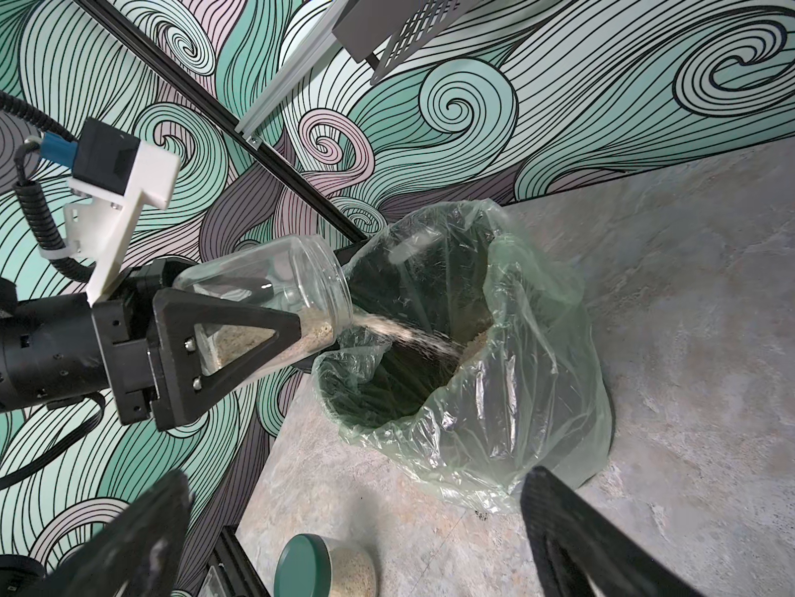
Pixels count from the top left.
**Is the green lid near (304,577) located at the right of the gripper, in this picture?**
no

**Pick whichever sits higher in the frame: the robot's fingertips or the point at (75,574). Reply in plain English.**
In the frame, the robot's fingertips appear higher than the point at (75,574).

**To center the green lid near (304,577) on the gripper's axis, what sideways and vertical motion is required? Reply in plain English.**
The sideways and vertical offset from the gripper's axis to the green lid near (304,577) is 5.2cm to the left and 35.8cm down.

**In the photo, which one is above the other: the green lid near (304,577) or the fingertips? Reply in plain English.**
In the photo, the fingertips are above the green lid near (304,577).

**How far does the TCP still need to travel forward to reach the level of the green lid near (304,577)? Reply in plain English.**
The forward offset of the green lid near (304,577) from the gripper's fingertips along the gripper's pointing direction is 14.8cm.

